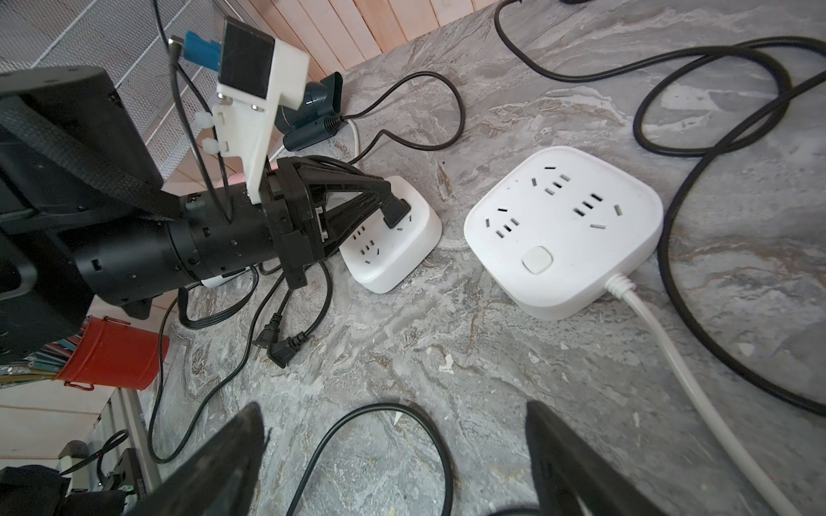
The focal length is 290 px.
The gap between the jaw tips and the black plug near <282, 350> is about 10 inches.
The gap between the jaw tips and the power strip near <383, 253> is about 7 inches.
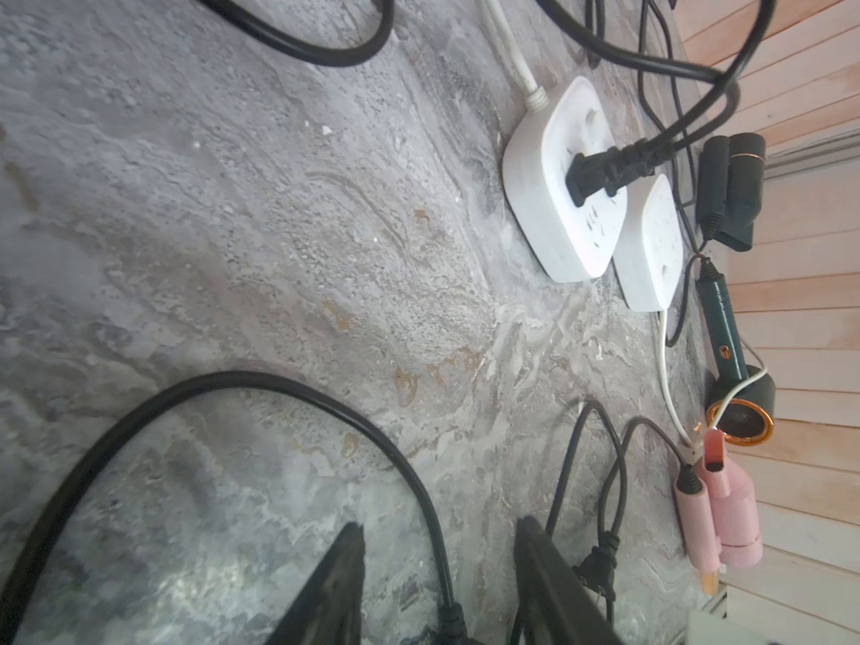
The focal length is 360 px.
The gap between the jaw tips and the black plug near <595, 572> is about 8 inches.
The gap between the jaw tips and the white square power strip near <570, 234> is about 6 inches.
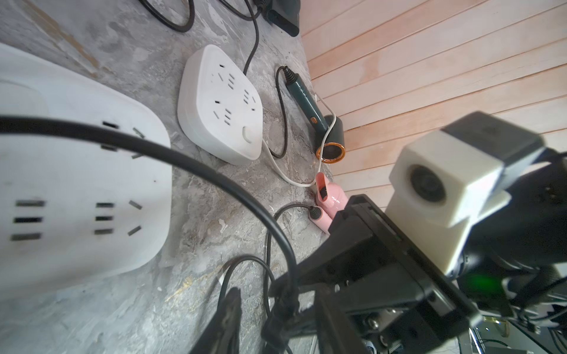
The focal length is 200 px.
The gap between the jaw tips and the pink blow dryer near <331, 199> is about 14 inches.
